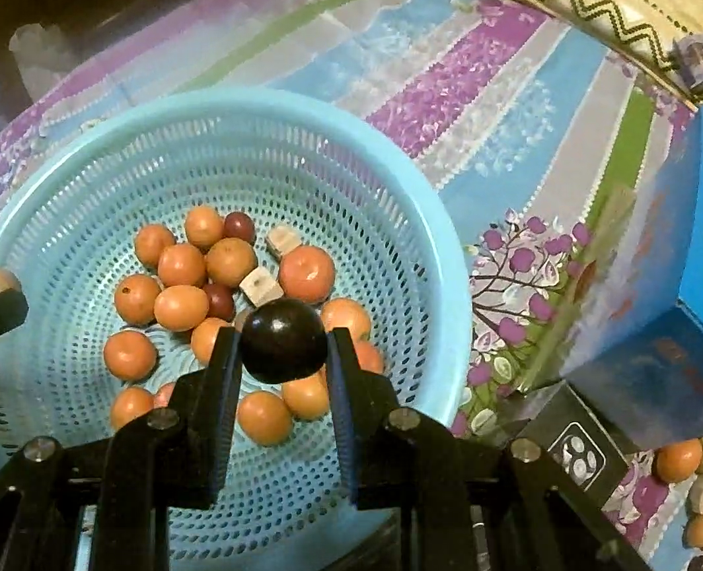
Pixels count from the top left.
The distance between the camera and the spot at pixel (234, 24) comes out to 491 mm.
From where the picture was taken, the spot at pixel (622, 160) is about 377 mm away.
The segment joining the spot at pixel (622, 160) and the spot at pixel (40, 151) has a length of 710 mm.
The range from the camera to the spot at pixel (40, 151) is 382 mm.
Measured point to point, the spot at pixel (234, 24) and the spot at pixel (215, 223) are 376 mm apart.
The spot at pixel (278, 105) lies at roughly 276 mm from the camera.
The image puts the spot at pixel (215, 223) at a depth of 326 mm.
